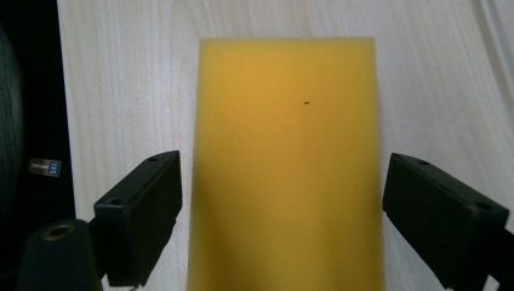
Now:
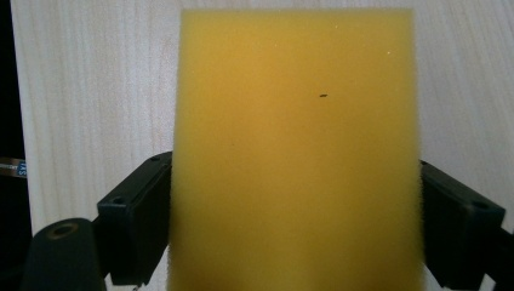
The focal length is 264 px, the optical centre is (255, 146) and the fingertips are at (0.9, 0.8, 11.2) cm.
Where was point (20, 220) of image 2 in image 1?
[50, 213]
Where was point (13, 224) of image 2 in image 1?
[45, 218]
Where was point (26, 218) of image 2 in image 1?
[55, 212]
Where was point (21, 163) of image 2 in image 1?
[51, 163]
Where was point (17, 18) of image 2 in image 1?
[65, 42]
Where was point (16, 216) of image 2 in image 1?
[47, 210]
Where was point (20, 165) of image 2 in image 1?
[50, 165]
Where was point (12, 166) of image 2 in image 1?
[44, 166]
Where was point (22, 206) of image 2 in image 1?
[52, 201]
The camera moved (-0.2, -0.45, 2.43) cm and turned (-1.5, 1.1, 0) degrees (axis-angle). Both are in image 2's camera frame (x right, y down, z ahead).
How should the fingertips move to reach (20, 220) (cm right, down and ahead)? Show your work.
Same point in image 1: (50, 213)
Lens distortion: small
Corrected for the turn = (50, 213) rotated by (1.5, -1.1, 0) degrees = (43, 207)
Parallax in x = 43 - 20 = 23 px
Pixels from centre = 43 - 255 = -212 px
Depth = (focal length * move right - pixels from centre * move ahead) / parallax = (264 * (-0.2) - (-212) * 2.43) / 23 = (-52.8 - (-515.16)) / 23 = 462.36 / 23 = 20.1 cm
Right of the camera ~ -18.1 cm
Down from the camera ~ 5.7 cm
From the fingertips = (right, down, depth) - fingertips = (-18.1, 5.7, 20.1) - (0.9, 0.8, 11.2) = (-19.0, 4.9, 8.9) cm
Would closing now pinch that exact spot? no
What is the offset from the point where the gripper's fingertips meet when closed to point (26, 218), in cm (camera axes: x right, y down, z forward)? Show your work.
Same point in image 1: (55, 212)
Lens distortion: small
Corrected for the turn = (55, 212) rotated by (1.5, -1.1, 0) degrees = (48, 206)
Parallax in x = 48 - 26 = 22 px
Pixels from centre = 48 - 255 = -207 px
Depth = (focal length * move right - pixels from centre * move ahead) / parallax = (264 * (-0.2) - (-207) * 2.43) / 22 = (-52.8 - (-503.01)) / 22 = 450.21 / 22 = 20.5 cm
Right of the camera ~ -18.0 cm
Down from the camera ~ 5.7 cm
From the fingertips = (right, down, depth) - fingertips = (-18.0, 5.7, 20.5) - (0.9, 0.8, 11.2) = (-18.9, 4.9, 9.3) cm
Would closing now pinch that exact spot? no
